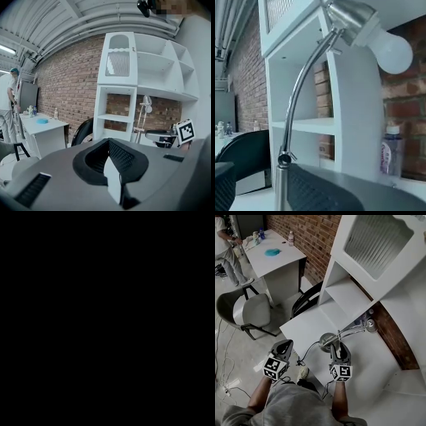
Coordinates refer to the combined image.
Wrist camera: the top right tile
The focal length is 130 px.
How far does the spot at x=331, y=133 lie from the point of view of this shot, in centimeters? 25.3 cm or so.
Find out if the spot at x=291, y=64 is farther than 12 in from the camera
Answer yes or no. yes
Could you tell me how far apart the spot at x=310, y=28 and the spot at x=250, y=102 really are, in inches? roughly 56.8 in
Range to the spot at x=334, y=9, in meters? It's about 0.160 m away.
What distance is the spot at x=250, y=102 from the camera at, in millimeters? Roughly 1458 mm.
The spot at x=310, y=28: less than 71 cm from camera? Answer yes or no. yes
